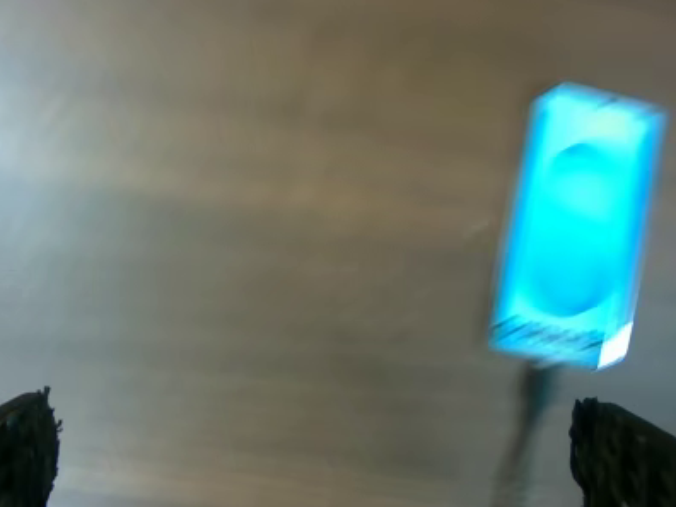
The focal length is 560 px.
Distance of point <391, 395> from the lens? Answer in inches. 11.6
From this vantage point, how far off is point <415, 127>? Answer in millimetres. 296
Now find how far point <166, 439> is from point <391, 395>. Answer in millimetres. 117
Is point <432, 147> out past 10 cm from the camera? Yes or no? Yes
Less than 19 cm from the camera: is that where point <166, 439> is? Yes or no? No
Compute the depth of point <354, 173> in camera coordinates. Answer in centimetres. 29.1
